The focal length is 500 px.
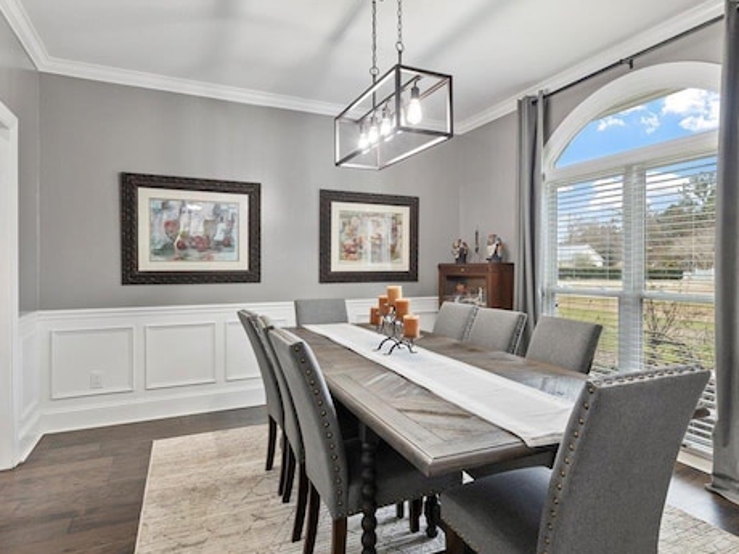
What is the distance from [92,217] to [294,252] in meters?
1.60

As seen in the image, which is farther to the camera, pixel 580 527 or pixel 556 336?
pixel 556 336

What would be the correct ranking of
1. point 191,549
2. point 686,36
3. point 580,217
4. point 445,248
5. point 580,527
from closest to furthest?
point 580,527, point 191,549, point 686,36, point 580,217, point 445,248

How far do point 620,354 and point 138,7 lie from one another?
3900mm

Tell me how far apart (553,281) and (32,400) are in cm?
407

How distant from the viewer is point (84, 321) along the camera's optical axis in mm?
4154

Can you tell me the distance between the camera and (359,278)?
5.04m

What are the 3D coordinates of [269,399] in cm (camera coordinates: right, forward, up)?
(-55, 292, -69)

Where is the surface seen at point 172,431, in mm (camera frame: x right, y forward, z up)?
(-1471, 3986, -1172)

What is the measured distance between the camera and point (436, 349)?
277cm

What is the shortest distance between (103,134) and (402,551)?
3.79 metres

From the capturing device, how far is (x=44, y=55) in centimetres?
390

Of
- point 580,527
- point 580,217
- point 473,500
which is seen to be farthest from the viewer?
point 580,217

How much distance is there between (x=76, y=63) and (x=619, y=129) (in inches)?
161

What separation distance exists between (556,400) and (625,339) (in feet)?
7.22

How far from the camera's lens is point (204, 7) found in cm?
310

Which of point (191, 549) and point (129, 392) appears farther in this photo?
point (129, 392)

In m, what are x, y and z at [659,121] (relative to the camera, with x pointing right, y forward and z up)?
(1.96, 3.23, 1.05)

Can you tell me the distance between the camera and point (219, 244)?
178 inches

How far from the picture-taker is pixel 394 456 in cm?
197

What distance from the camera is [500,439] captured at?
1.37 m

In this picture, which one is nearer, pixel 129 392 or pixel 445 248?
pixel 129 392

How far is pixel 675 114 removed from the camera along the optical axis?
10.2ft
